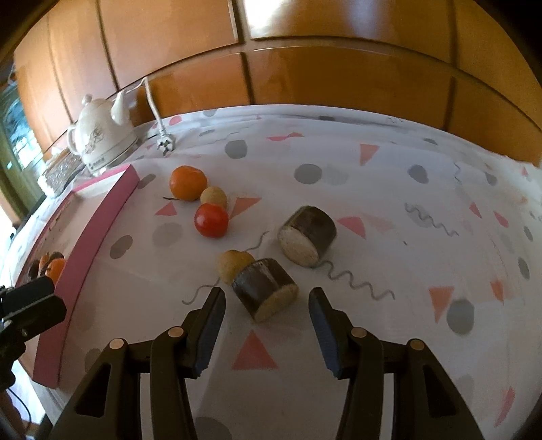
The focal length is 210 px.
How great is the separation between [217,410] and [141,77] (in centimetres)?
59.9

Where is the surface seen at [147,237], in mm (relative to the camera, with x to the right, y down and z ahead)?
(-115, 1, 180)

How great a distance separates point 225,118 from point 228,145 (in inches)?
5.73

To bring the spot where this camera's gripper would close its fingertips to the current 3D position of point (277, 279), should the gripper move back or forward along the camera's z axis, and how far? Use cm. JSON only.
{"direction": "back", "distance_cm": 1.8}

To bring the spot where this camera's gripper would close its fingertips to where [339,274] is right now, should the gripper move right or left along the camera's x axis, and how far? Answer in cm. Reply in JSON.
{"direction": "right", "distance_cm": 5.0}

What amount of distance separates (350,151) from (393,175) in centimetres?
5.8

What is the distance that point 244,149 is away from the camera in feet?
0.81

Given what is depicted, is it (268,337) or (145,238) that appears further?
(145,238)

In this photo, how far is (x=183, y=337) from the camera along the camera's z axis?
7.2 cm

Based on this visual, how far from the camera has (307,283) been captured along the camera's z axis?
0.451 feet

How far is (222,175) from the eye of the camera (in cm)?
23.1

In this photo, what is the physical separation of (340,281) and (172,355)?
113 mm

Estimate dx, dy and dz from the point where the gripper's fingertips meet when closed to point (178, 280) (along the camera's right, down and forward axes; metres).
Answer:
(-0.068, -0.003, 0.018)

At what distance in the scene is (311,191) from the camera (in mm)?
199

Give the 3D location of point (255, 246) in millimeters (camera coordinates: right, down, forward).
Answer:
(-8, 8, 163)

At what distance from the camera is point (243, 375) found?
0.327ft

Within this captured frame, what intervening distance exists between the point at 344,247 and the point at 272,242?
0.187ft

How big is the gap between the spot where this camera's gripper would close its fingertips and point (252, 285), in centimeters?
2.2

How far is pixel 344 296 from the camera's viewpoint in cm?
12.7

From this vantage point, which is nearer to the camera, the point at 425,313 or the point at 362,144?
the point at 425,313

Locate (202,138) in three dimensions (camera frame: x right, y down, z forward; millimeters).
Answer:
(-109, -168, 322)

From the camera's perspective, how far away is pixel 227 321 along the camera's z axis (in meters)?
0.12

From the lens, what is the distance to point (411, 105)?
24.7cm

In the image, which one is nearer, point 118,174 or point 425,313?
point 425,313

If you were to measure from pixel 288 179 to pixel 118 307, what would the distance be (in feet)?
0.67

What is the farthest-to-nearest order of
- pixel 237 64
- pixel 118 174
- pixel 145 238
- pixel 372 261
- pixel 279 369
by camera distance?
pixel 237 64, pixel 118 174, pixel 145 238, pixel 372 261, pixel 279 369

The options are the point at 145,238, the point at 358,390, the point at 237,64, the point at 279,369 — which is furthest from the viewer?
the point at 237,64
